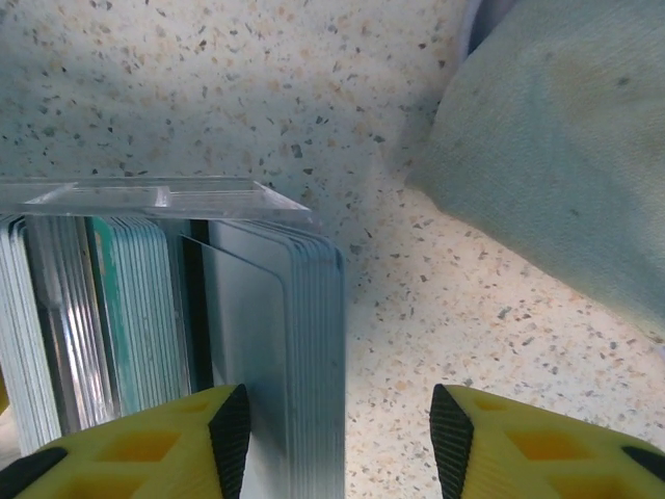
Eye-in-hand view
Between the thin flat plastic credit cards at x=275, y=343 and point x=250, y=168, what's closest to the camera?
It looks like the thin flat plastic credit cards at x=275, y=343 is nearer.

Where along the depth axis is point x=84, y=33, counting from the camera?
Point x=84, y=33 sits about 12.8 cm away.

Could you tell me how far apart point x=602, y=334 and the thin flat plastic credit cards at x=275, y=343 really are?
Roughly 14.3 cm in a straight line.

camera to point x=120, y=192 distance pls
Its depth is about 11.6 cm.

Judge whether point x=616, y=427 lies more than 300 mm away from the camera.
No

